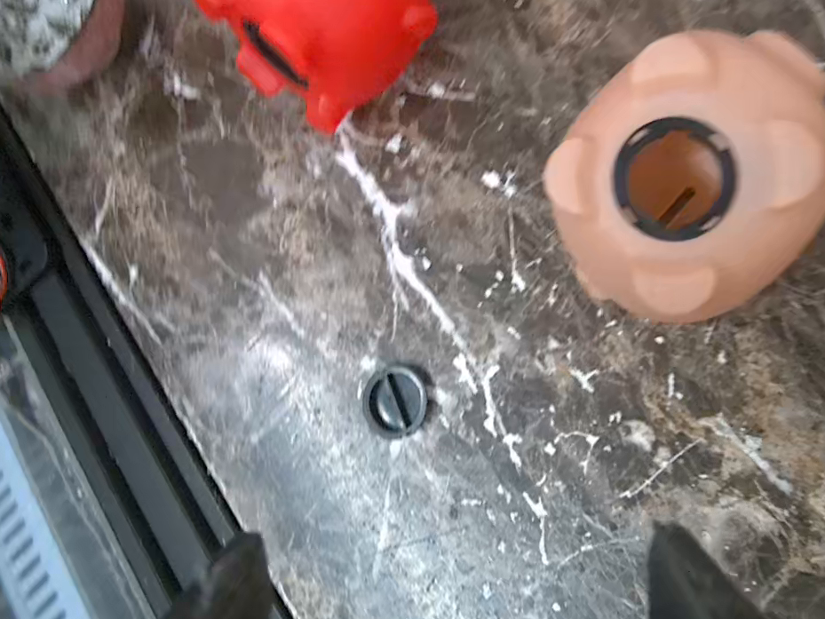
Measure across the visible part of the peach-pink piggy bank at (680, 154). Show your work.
Actual span ≈ 9.1 cm
Edge pixels: (612, 79), (784, 269)
Span in the image = √((784 − 612)² + (269 − 79)²) = 256 px
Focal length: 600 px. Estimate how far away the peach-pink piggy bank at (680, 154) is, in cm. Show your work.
Distance = focal length × actual span / span in the image = 600 × 9.1 / 256 = 21.3 cm
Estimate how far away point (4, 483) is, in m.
0.351
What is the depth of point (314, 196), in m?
0.357
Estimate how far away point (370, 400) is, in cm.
31.8
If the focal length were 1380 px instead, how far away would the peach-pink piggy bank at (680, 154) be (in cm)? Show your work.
Distance = focal length × actual span / span in the image = 1380 × 9.1 / 256 = 49.1 cm
